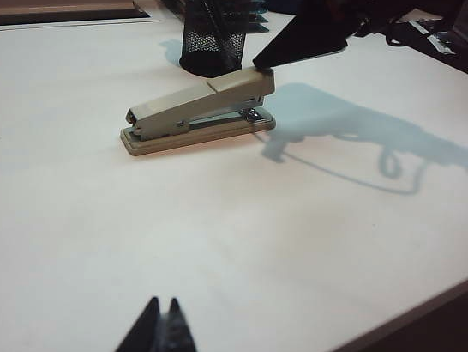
Should you shift left or right to be lined up with the stapler @ column 219, row 108?
right

What's the approach distance from the fingertips to the stapler @ column 219, row 108, in centimeters? Say it as you would aloud.
twenty-eight centimetres

